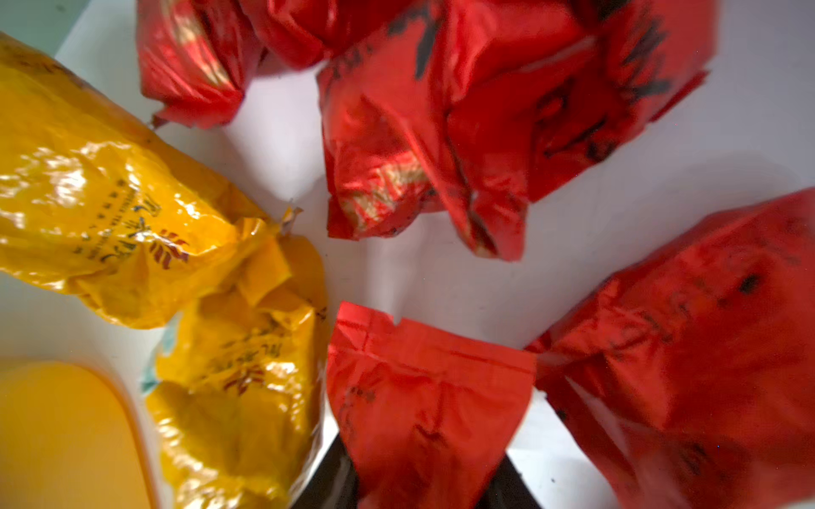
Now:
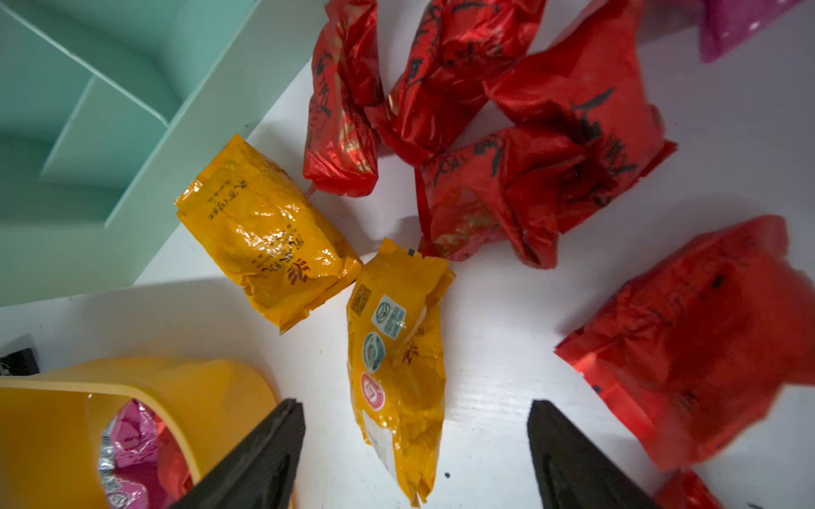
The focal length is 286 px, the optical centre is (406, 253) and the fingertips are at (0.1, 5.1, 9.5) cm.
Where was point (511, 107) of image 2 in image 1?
out of view
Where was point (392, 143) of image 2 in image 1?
[264, 27]
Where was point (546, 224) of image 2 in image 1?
[511, 186]
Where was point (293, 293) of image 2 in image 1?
[170, 282]
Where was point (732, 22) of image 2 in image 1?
out of view
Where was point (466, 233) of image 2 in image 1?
[387, 195]
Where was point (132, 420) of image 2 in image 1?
out of view
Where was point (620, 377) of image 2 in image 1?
[596, 409]
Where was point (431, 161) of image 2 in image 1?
[329, 63]
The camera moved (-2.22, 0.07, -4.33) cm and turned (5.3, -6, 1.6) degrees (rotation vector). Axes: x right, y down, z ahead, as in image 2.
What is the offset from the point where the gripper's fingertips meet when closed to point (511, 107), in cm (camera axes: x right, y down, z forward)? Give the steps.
Match in image 1: out of view, so can't triangulate
Estimated depth ≈ 9.7 cm
Right of the camera ≈ 3.6 cm
Down from the camera ≈ -4.6 cm
From the fingertips = (right, down, depth) − fingertips = (3.6, -4.6, 9.7) − (0.1, 5.1, 9.5) = (3.5, -9.7, 0.2) cm
Between the fingers? no
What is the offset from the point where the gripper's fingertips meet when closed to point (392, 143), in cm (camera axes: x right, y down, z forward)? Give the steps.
Match in image 1: (264, 27)
Lens distortion: small
With the camera's turn undone = (264, 27) rotated by (-5.3, 6, -1.6) degrees = (302, 79)
Parallax in x = 302 − 392 = -90 px
Pixels from centre = 302 − 406 = -104 px
Depth = (focal length × move right − pixels from centre × move ahead) / parallax = (286 × (-2.22) − (-104) × (-4.33)) / (-90) = (-634.92 − 450.32) / (-90) = -1085.24 / (-90) = 12.1 cm
Right of the camera ≈ -0.6 cm
Down from the camera ≈ -4.3 cm
From the fingertips = (right, down, depth) − fingertips = (-0.6, -4.3, 12.1) − (0.1, 5.1, 9.5) = (-0.7, -9.4, 2.6) cm
Between the fingers? no
